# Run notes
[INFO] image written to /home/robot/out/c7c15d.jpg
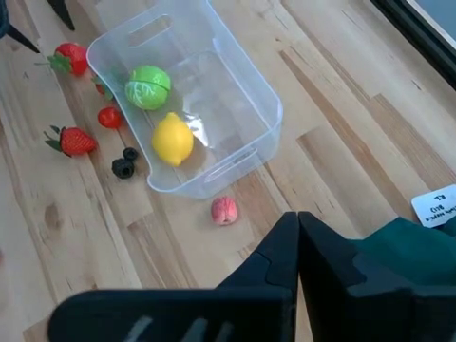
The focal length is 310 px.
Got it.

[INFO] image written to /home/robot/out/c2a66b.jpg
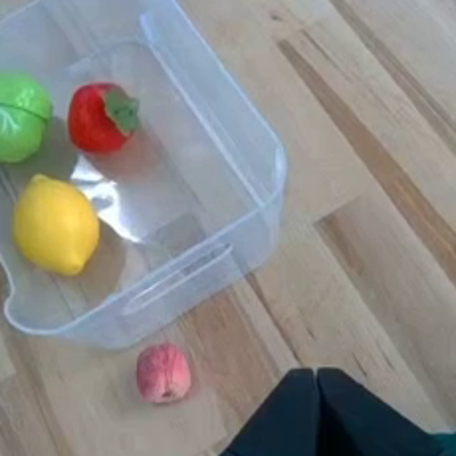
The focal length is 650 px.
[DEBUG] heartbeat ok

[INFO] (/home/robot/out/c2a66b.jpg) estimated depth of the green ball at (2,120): 14.3 in
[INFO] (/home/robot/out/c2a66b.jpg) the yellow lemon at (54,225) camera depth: 13.3 in
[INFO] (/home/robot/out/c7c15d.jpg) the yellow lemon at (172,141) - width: 1.8 in
